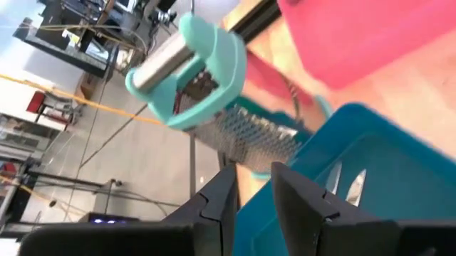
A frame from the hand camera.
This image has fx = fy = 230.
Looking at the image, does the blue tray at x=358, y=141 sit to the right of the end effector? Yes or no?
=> yes
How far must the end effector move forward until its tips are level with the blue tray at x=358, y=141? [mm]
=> 173 mm
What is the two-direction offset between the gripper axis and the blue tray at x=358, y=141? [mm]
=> right by 153 mm, down by 58 mm
